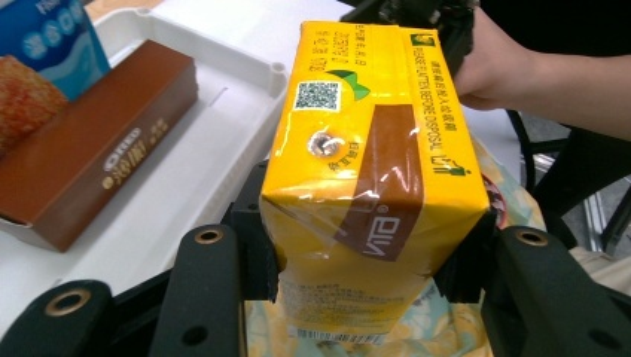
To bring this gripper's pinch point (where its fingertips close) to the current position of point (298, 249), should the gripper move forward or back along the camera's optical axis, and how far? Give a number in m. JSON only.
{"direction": "back", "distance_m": 0.040}

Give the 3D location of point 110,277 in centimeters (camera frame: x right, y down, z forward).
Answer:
(-15.0, 7.4, 23.6)

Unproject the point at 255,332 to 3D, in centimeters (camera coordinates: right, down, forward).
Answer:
(-3.7, 9.9, 20.5)

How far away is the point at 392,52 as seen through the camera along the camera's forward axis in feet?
0.28

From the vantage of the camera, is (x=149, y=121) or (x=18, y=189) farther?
(x=149, y=121)

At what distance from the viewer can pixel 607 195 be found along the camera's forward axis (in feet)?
4.57

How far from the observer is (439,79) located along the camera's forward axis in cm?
8.0

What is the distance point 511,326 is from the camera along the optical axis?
0.07m

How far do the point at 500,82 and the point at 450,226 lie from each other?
0.24 m

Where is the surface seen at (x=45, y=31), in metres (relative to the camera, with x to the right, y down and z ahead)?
(-0.178, -0.097, 0.213)

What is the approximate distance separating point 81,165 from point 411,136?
23.5 cm

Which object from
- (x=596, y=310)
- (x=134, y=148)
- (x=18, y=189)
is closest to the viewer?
(x=596, y=310)

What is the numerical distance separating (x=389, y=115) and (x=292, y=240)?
0.04 metres

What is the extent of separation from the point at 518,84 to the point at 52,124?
35.8cm

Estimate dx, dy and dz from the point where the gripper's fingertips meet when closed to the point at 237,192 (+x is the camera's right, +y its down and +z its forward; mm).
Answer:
(-83, 7, 191)

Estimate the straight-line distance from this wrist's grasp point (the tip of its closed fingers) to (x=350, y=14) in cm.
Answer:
18.1

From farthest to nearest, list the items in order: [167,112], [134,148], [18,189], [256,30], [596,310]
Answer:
[256,30]
[167,112]
[134,148]
[18,189]
[596,310]

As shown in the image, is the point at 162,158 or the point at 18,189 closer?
the point at 18,189

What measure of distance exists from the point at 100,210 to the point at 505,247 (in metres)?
0.28

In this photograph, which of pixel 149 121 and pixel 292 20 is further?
pixel 292 20

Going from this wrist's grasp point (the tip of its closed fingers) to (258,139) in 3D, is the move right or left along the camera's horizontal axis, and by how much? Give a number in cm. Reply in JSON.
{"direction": "left", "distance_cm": 6.3}

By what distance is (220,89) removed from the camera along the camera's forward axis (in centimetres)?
35.3

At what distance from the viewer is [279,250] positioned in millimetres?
75

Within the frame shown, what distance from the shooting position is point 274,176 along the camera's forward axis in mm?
62

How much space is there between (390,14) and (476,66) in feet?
0.24

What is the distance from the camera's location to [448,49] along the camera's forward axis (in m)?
0.20

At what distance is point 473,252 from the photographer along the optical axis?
0.07m
